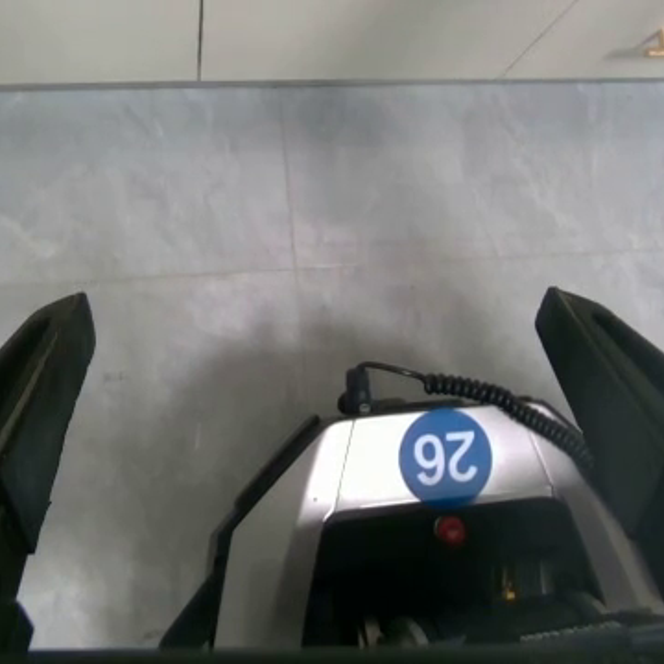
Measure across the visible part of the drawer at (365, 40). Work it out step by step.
Real span ≈ 40.0 cm
Edge pixels: (203, 40), (533, 40)
Span in pixels = 533 − 203 = 330 px
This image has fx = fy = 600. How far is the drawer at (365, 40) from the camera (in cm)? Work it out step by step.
Depth = focal length × real span / span in pixels = 600 × 40.0 / 330 = 72.7 cm
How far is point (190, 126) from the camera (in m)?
0.860
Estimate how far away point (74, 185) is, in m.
0.836
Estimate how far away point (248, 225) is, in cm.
86.7
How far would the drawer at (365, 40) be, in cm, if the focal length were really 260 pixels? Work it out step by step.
Depth = focal length × real span / span in pixels = 260 × 40.0 / 330 = 31.5 cm
